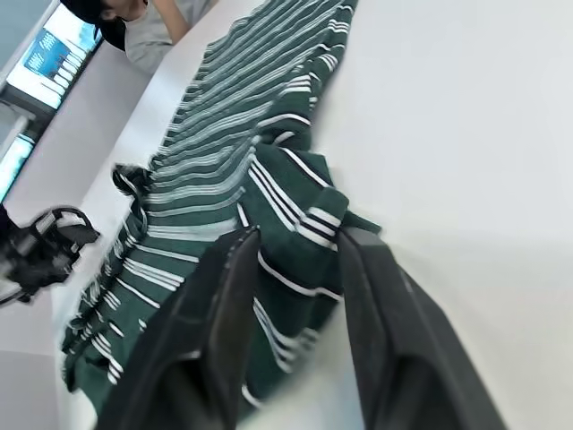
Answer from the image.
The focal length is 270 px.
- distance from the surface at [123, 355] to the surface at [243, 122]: 20.7 cm
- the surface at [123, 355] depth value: 20.5 cm
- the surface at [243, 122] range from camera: 23.3 cm
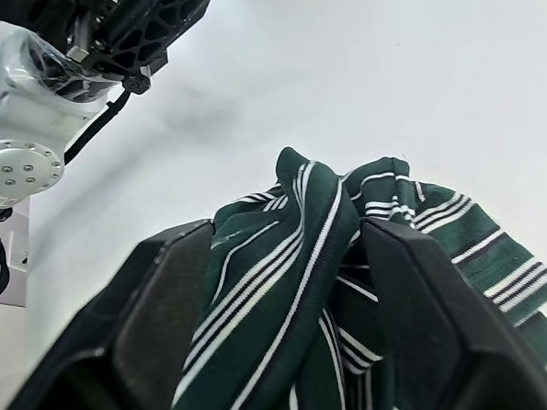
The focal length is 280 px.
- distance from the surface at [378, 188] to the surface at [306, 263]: 5.2 cm
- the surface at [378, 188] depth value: 12.8 cm
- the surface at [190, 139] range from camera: 27.9 cm
